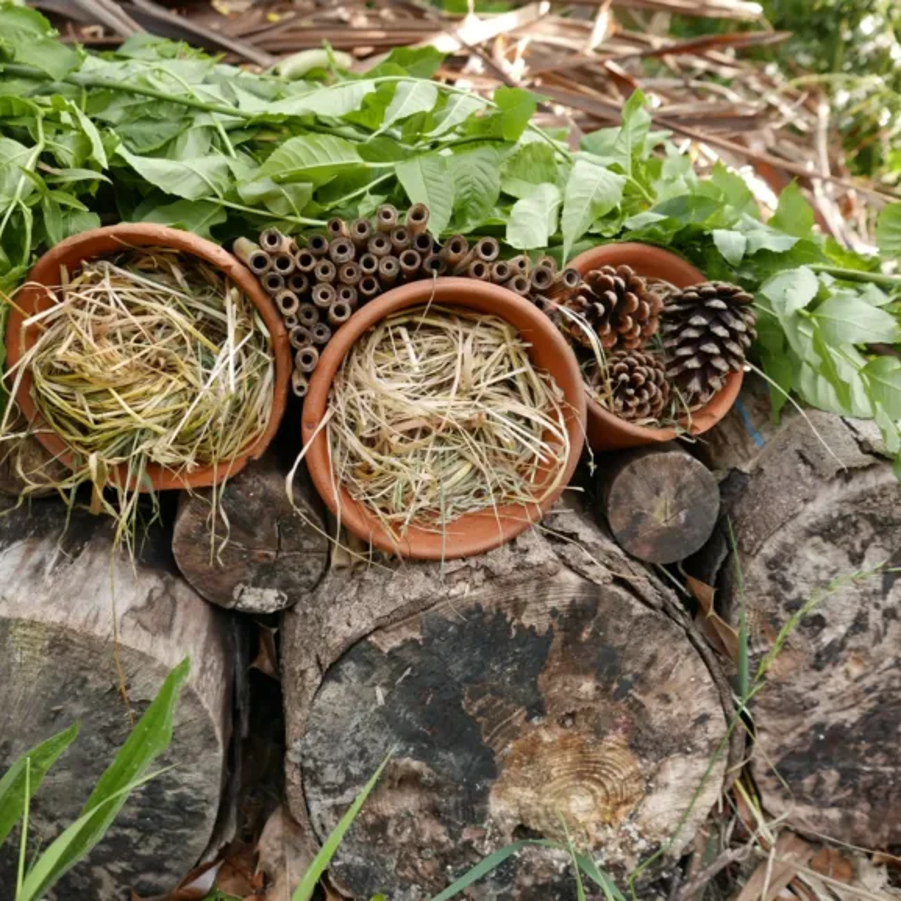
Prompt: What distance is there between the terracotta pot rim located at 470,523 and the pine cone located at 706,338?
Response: Just about 0.168 m.

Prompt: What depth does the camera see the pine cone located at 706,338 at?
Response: 0.623 m or so.

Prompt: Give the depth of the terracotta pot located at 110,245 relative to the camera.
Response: It's 0.571 m away.

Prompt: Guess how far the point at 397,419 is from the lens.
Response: The point at 397,419 sits about 0.582 m away.

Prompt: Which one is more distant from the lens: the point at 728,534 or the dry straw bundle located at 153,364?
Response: Looks like the point at 728,534.

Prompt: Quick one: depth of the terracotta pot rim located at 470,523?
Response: About 0.604 m.

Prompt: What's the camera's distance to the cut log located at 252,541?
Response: Depth: 0.606 m.

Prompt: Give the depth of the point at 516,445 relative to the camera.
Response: The depth is 0.597 m.

